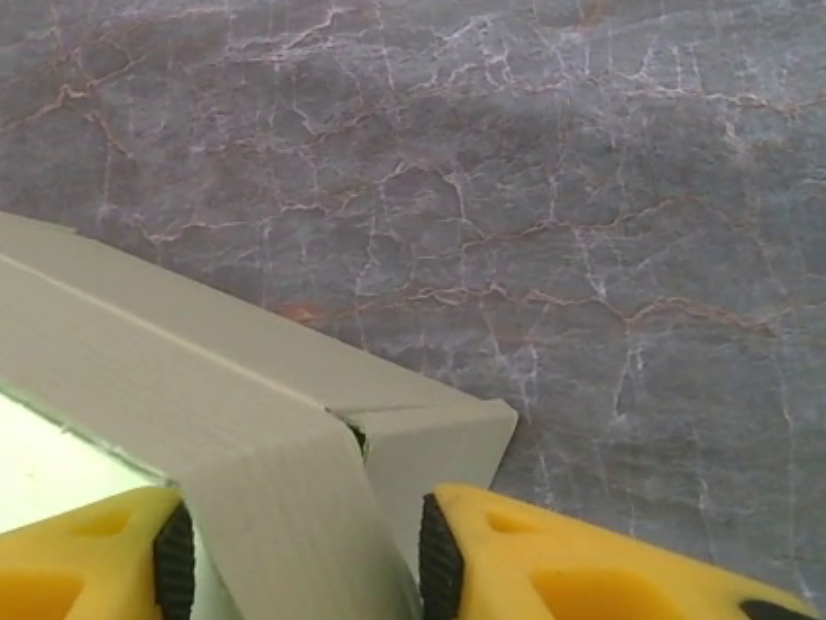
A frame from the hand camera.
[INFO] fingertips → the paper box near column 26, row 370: 1.6 in
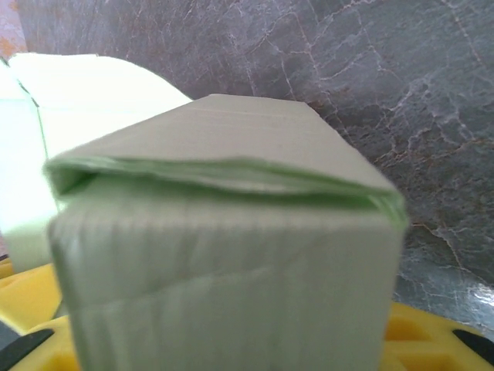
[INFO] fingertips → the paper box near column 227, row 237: 2.0 in
